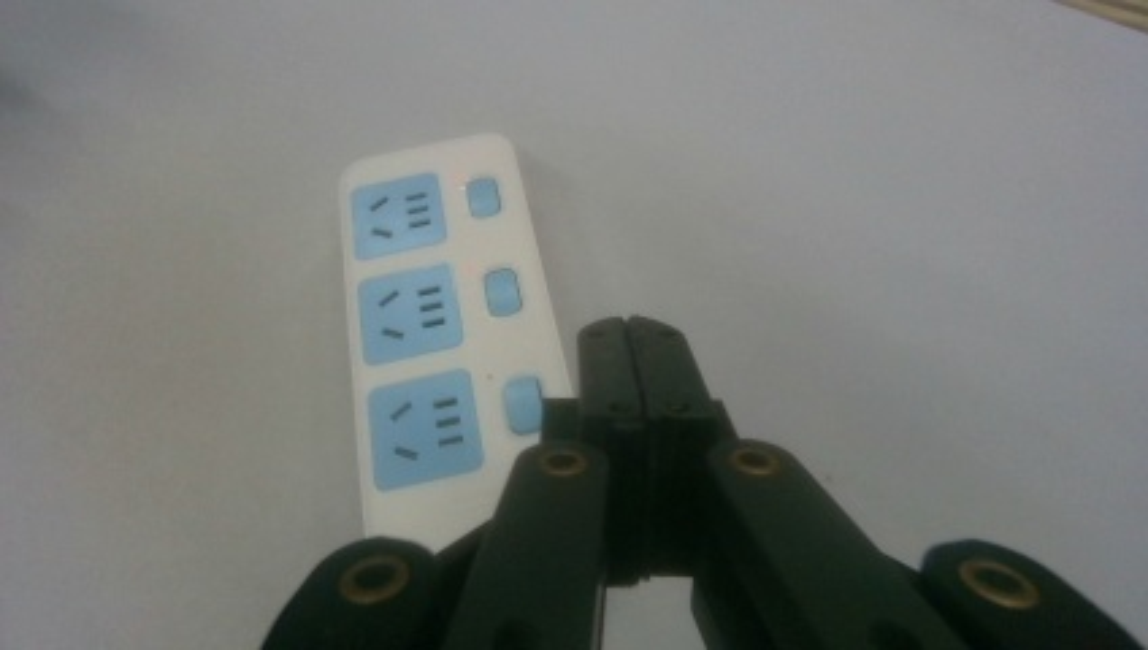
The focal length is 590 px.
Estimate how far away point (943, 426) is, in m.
0.210
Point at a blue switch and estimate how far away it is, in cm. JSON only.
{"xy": [523, 388], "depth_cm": 18.9}
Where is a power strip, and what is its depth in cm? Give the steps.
Location: (456, 345)
Opposite edges: (349, 351), (557, 334)
Size in pixels = sqrt((557 - 349)**2 + (351 - 334)**2) = 209 px
Actual size ~ 7.0 cm
Depth = focal length * actual size / size in pixels = 590 * 7.0 / 209 = 19.8 cm
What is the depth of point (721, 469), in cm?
7.1
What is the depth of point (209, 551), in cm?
20.0
